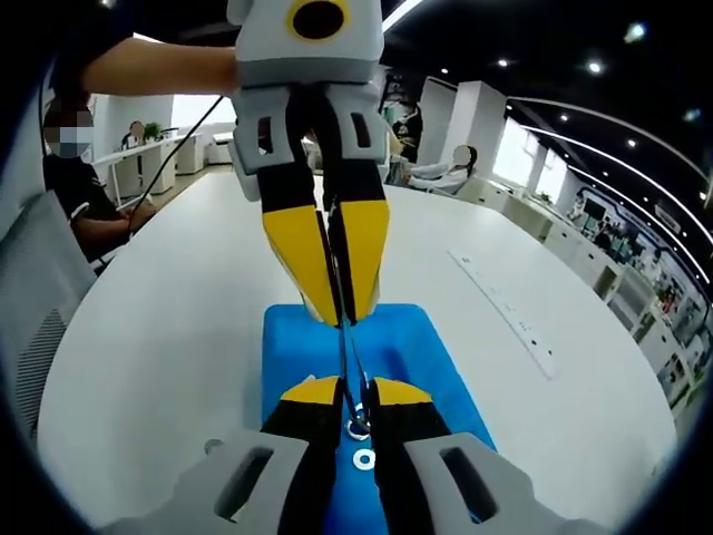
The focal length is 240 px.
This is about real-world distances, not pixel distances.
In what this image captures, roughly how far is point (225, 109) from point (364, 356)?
4.766 metres

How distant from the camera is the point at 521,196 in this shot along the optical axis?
2407 millimetres

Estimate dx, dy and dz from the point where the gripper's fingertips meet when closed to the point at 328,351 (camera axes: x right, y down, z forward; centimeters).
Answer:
(-2.9, 0.3, 6.1)

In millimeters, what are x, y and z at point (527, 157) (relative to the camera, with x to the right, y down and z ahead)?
(3834, -2617, 3853)

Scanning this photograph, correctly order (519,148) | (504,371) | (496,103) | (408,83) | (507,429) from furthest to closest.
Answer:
(519,148), (496,103), (408,83), (504,371), (507,429)

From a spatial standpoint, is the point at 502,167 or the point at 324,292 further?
the point at 502,167

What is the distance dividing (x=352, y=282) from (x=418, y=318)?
0.364ft

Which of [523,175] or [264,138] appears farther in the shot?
[523,175]

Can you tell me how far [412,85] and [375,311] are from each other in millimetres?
1927

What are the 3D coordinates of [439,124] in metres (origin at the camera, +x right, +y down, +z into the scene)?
(1.583, -2.913, 3.759)

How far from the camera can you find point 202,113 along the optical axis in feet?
9.424

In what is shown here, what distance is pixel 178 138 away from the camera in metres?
2.370

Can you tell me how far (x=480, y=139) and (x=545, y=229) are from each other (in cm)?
205.9

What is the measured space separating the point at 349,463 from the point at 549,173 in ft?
20.995

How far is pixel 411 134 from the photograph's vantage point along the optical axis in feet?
5.659

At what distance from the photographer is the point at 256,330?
19.6 centimetres

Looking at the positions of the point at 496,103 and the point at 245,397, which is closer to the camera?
the point at 245,397

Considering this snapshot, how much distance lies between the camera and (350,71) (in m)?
0.095

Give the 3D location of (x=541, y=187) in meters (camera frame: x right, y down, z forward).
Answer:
(4.397, -2.042, 4.109)

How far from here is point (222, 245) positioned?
29.1 cm

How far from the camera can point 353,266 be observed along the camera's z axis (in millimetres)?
88

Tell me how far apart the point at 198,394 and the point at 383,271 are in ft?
0.857

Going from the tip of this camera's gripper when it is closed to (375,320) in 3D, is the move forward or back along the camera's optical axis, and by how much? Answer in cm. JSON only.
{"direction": "forward", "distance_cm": 5.8}

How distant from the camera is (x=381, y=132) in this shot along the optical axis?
103mm

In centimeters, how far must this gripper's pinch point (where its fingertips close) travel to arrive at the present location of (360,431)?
5.0

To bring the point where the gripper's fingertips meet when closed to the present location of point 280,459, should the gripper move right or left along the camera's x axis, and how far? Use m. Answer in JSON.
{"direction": "left", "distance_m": 0.024}

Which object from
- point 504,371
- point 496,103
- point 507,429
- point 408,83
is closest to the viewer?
point 507,429
